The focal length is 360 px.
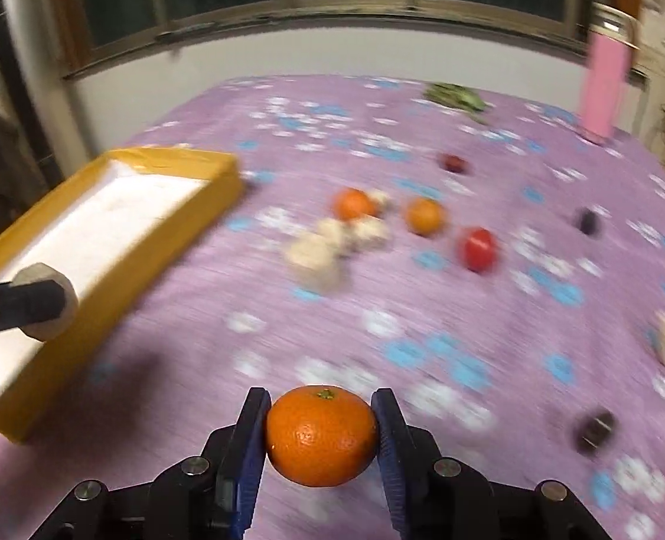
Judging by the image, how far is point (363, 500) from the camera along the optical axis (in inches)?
5.61

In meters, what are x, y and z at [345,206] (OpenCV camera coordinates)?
(0.010, -0.047, 0.268)

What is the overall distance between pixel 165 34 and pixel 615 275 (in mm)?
1665

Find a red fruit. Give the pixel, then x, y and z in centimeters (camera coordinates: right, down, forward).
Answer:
(479, 248), at (10.1, -1.6, 23.5)

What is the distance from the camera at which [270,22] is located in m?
1.128

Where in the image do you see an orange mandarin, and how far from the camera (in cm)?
[322, 435], 8.9 cm

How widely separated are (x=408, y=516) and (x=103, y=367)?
219 mm

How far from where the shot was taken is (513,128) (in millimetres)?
458

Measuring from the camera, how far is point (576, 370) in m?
0.182

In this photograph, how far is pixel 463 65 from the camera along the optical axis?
3.498ft

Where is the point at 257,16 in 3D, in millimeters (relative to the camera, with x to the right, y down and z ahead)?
(-280, -1018, 1163)

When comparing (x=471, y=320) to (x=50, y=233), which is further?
(x=50, y=233)

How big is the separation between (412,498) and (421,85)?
665 mm

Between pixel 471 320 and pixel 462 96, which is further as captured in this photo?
pixel 462 96

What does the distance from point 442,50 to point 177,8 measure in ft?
3.986

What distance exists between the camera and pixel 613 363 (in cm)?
18.2

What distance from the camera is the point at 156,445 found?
16.3cm

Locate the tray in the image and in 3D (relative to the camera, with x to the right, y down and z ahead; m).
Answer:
(177, 161), at (-0.166, -0.121, 0.357)

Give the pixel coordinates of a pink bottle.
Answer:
[603,82]

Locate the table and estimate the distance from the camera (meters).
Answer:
(437, 323), 0.216 meters

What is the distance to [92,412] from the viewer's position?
6.93 inches

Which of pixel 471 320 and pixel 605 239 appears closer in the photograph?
pixel 471 320
